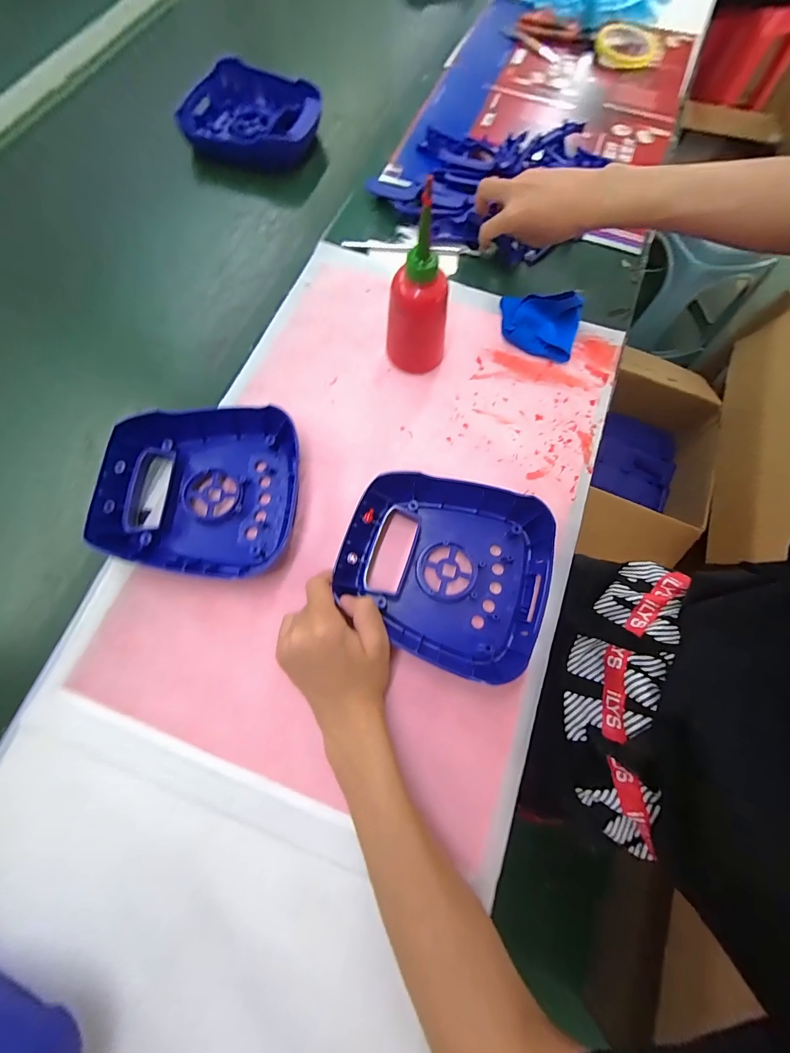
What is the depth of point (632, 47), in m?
0.653
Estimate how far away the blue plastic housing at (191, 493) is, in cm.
36.9
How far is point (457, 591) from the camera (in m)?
0.332
